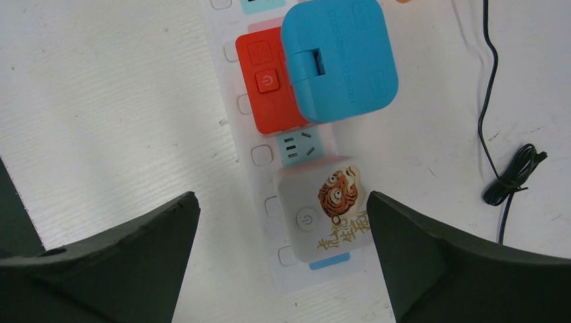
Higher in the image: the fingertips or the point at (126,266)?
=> The fingertips.
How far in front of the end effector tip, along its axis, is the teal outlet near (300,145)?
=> Roughly 7.6 cm.
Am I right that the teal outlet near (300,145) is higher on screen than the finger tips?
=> Yes.
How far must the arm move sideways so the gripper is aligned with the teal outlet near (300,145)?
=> Right 1.3 cm.
